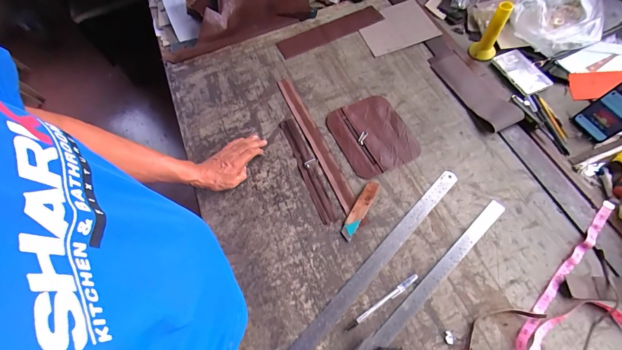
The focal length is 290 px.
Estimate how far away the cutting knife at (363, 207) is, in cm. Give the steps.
Opposite edges: (375, 181), (343, 237)
Actual span parallel to the image plane: about 12.5 cm
Apparent span = sqrt((375 - 343)^2 + (237 - 181)^2) = 64 px
Depth = focal length * actual span / apparent span = 290 * 12.5 / 64 = 56.6 cm
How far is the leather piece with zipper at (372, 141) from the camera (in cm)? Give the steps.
Opposite edges: (351, 103), (392, 169)
Actual span parallel to the image plane: about 17.1 cm
Apparent span = sqrt((392 - 351)^2 + (169 - 103)^2) = 78 px
Depth = focal length * actual span / apparent span = 290 * 17.1 / 78 = 63.6 cm
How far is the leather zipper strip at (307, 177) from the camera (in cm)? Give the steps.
Opposite edges: (287, 118), (332, 222)
Actual span parallel to the image plane: about 23.9 cm
Apparent span = sqrt((332 - 287)^2 + (222 - 118)^2) = 113 px
Depth = focal length * actual span / apparent span = 290 * 23.9 / 113 = 61.3 cm
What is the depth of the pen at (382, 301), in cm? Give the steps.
Opposite edges: (346, 331), (417, 275)
Actual span parallel to the image plane: about 15.1 cm
Apparent span = sqrt((417 - 346)^2 + (331 - 275)^2) = 90 px
Depth = focal length * actual span / apparent span = 290 * 15.1 / 90 = 48.7 cm
